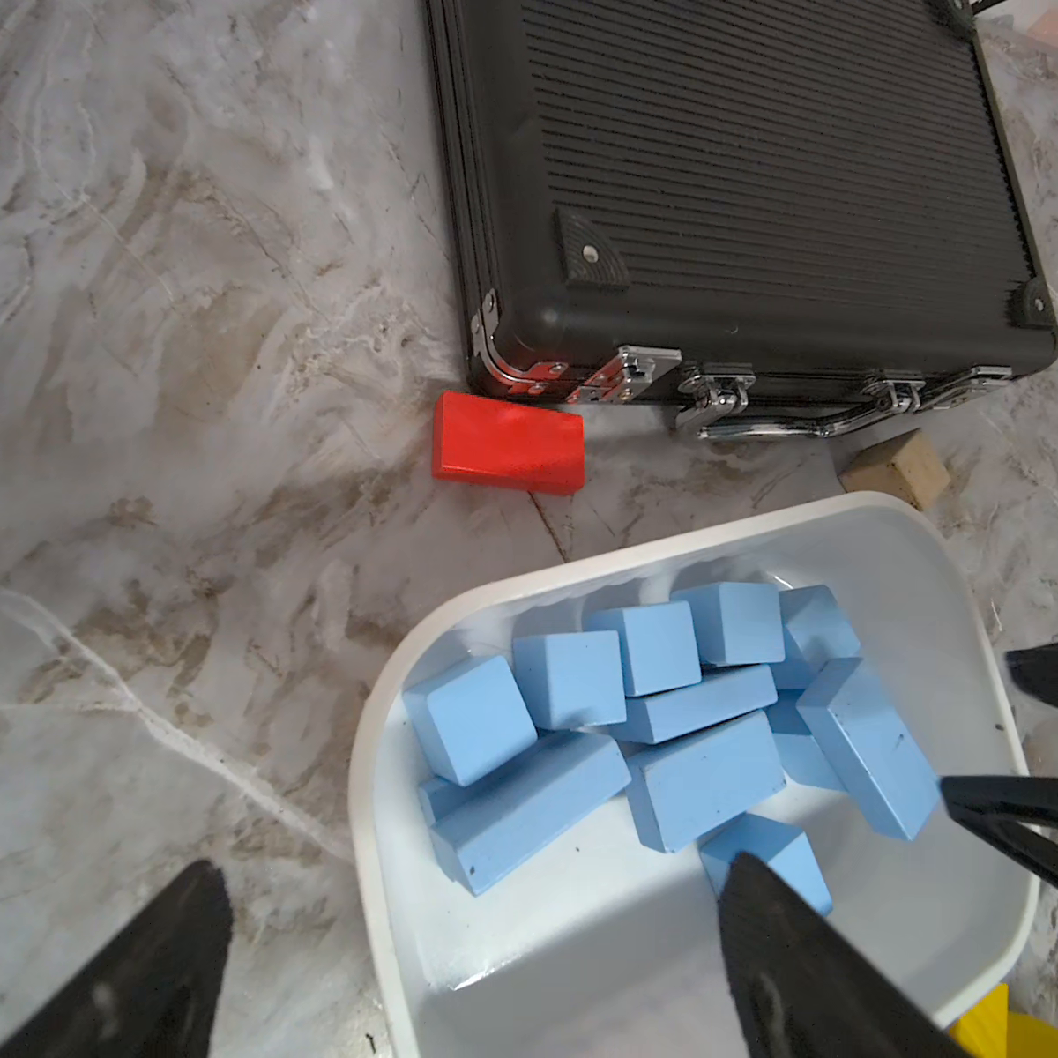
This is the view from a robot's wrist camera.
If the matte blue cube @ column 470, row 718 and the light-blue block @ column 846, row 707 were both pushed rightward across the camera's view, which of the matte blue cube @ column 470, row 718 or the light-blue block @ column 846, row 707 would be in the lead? The light-blue block
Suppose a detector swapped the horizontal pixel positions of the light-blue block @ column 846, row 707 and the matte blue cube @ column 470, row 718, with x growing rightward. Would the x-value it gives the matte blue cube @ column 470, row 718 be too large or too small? Too large
